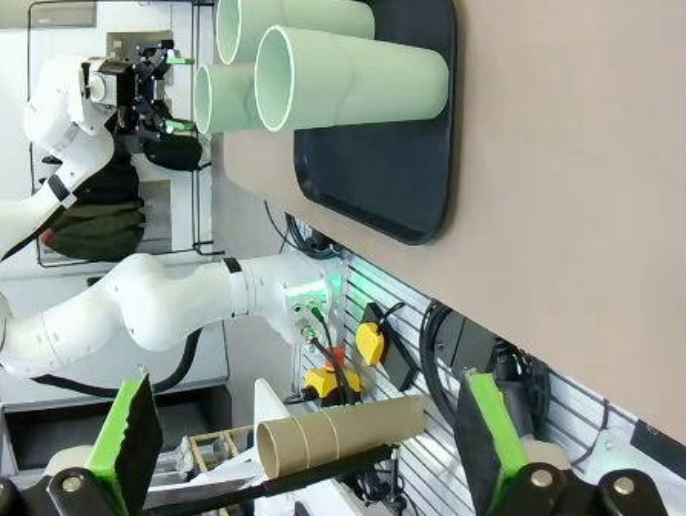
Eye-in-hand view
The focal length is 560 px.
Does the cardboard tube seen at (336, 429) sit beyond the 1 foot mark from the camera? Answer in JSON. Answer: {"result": true}
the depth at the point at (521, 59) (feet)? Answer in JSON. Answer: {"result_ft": 1.3}
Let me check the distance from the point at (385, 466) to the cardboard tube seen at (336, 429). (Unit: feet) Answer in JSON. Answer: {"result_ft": 0.7}
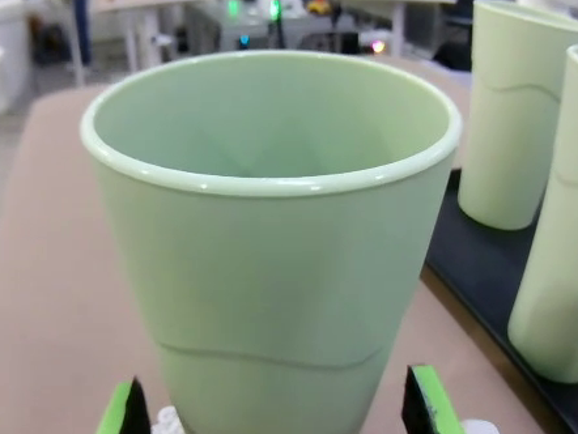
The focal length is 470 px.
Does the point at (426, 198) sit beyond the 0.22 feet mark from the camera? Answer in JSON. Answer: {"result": true}
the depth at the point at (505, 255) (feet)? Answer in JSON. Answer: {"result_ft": 1.0}
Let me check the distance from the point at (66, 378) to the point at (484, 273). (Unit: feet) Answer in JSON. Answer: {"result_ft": 0.9}
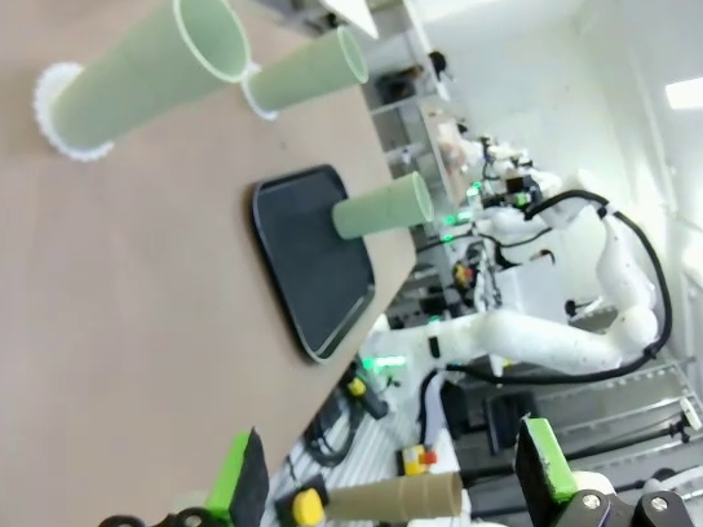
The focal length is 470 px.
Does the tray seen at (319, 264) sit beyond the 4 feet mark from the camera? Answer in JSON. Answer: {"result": false}
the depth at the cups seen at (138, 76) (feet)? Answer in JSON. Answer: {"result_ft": 1.0}
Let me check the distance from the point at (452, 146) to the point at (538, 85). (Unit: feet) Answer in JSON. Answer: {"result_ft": 10.0}
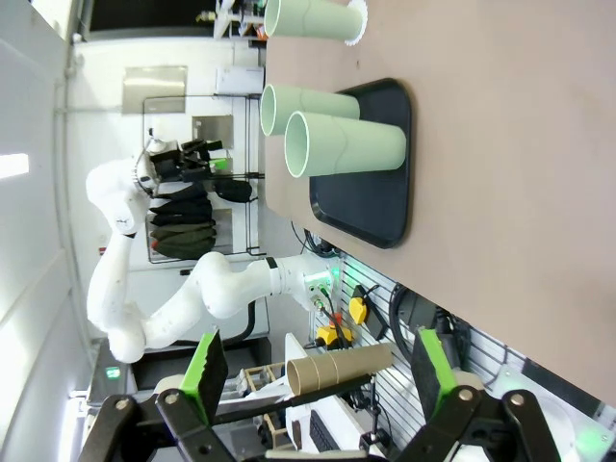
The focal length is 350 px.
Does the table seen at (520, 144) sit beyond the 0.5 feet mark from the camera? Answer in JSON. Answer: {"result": true}
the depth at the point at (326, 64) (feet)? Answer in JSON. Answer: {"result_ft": 2.2}
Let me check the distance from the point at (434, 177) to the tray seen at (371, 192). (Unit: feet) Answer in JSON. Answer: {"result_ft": 0.5}
